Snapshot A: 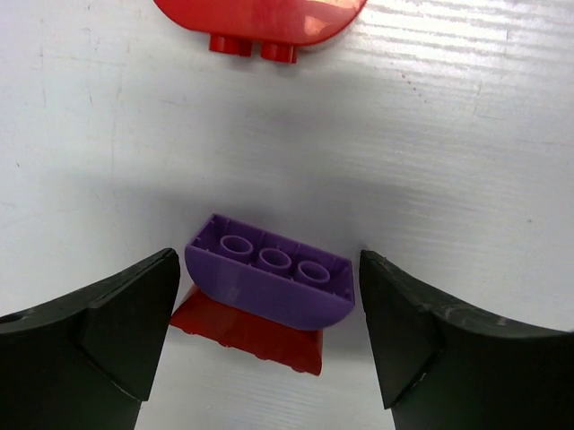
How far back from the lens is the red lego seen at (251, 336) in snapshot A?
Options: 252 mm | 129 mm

129 mm

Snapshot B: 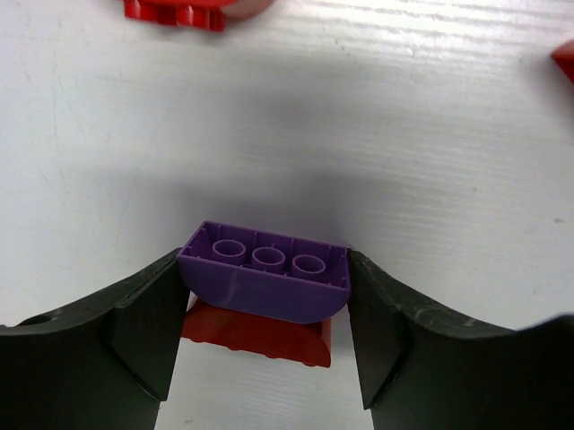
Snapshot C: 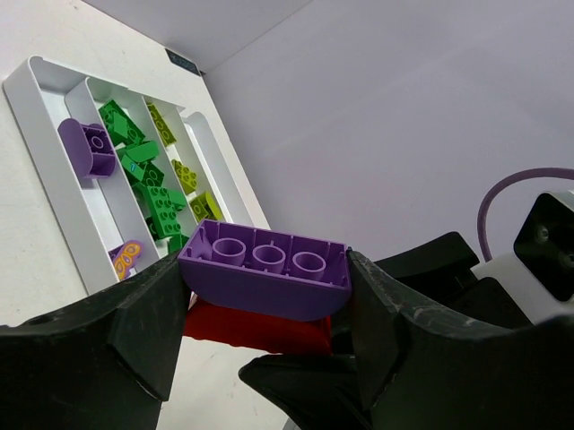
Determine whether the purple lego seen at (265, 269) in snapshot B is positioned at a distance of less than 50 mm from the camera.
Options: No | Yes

No

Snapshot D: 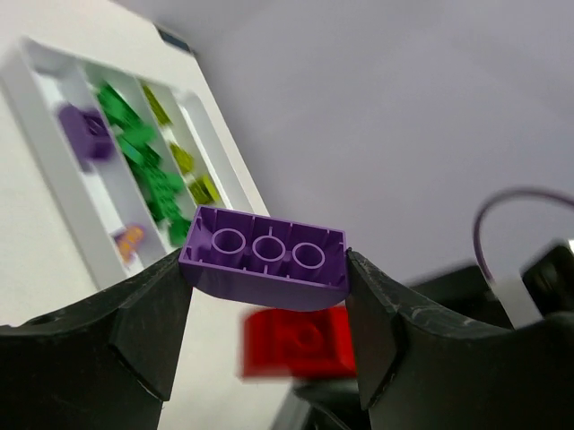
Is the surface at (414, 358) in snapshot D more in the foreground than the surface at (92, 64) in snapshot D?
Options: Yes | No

Yes

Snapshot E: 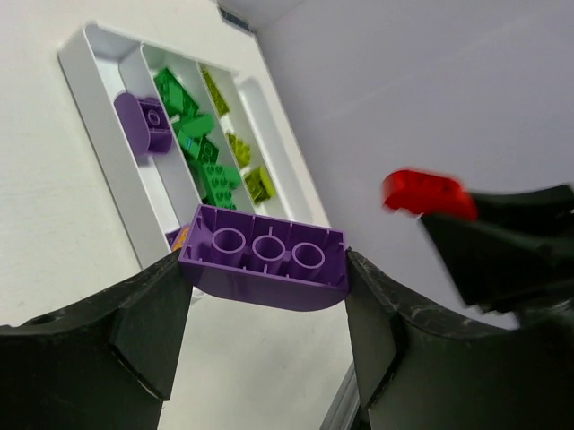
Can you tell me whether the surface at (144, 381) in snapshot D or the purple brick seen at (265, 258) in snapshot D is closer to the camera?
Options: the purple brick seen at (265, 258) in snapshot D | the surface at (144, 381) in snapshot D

the surface at (144, 381) in snapshot D

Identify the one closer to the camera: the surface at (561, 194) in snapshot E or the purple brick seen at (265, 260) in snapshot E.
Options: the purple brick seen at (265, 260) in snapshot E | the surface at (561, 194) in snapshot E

the purple brick seen at (265, 260) in snapshot E

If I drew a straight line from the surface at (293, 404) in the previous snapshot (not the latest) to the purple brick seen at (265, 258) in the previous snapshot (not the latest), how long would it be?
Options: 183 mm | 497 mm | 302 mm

497 mm

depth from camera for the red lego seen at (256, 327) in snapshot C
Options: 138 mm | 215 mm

138 mm

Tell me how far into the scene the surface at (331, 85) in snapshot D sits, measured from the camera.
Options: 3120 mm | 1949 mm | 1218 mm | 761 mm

761 mm

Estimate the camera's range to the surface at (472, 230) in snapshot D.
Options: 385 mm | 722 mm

722 mm

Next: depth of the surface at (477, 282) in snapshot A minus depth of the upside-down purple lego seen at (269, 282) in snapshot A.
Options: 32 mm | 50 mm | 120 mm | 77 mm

32 mm

